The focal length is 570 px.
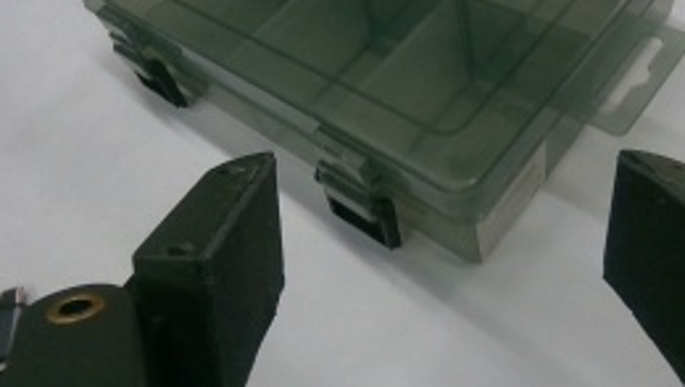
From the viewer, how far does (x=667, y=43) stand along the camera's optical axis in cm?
15.5

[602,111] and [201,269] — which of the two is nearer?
[201,269]

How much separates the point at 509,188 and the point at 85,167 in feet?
0.575

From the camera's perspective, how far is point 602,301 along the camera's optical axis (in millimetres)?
155

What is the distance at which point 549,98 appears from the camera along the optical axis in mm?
144

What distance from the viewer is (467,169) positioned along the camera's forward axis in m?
0.138

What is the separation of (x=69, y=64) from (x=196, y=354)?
0.253 metres

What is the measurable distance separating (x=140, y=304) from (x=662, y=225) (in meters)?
0.076

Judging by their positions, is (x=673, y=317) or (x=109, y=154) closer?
(x=673, y=317)

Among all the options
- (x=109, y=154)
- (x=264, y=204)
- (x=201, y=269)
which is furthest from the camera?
(x=109, y=154)

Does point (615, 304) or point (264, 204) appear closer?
point (264, 204)

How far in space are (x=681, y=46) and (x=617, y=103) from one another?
2.8 cm

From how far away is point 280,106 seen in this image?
172mm

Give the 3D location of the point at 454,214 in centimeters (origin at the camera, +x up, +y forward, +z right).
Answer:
(-0.5, 14.2, 2.8)

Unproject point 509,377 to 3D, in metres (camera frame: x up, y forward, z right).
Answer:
(-0.051, 0.152, 0.046)

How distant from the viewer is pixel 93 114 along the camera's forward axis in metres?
0.263

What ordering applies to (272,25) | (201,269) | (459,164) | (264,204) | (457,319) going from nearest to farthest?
1. (201,269)
2. (264,204)
3. (459,164)
4. (457,319)
5. (272,25)

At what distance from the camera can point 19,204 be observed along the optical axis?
24.6 centimetres

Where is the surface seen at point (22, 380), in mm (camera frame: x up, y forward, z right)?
(-19, 62, -33)

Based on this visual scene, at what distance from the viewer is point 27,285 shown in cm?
22.1

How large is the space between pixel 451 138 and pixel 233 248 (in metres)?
0.079

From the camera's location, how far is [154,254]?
0.074 m

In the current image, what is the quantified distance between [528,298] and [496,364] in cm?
2.2
